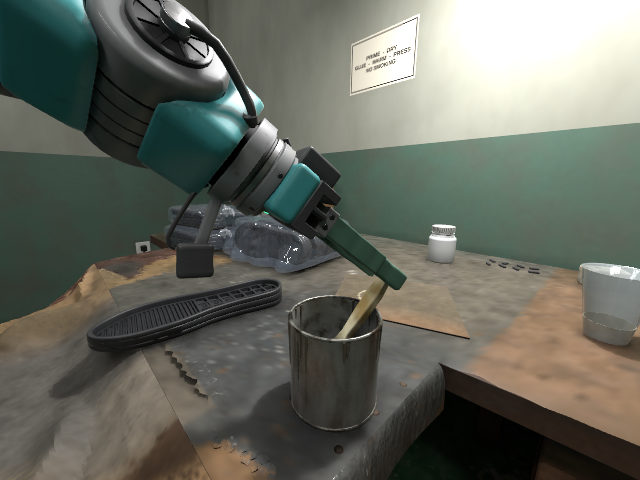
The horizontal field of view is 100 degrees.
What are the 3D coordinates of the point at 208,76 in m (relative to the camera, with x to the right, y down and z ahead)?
(-0.063, -0.092, 0.152)

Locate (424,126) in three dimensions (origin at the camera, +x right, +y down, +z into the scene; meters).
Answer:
(0.375, -0.408, 0.965)

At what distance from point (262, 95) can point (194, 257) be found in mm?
1708

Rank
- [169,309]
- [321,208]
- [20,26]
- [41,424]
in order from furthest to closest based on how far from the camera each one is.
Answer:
[169,309]
[41,424]
[321,208]
[20,26]

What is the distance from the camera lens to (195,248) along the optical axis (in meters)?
0.184

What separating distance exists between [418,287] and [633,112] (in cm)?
65.5

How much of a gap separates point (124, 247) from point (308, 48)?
167.3 cm

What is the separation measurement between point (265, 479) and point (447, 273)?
59.6 cm

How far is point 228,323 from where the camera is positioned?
0.420 metres

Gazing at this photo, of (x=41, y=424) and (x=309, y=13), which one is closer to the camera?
(x=41, y=424)

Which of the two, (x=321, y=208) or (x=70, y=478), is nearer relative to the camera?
(x=321, y=208)

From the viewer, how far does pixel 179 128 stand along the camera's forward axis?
0.492 feet

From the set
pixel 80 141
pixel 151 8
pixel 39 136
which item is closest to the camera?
pixel 151 8

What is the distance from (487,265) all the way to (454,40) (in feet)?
2.363

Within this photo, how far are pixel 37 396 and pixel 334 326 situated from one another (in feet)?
1.283

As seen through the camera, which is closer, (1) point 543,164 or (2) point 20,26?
(2) point 20,26

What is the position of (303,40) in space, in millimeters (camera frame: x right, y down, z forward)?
(-81, -983, 1324)

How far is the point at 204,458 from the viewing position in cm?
21.5

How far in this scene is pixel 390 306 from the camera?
477 millimetres

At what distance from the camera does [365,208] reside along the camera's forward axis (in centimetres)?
119.5

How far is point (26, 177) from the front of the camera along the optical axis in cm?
145.0

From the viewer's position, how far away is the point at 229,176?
0.565 ft

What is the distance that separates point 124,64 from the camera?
0.128 m
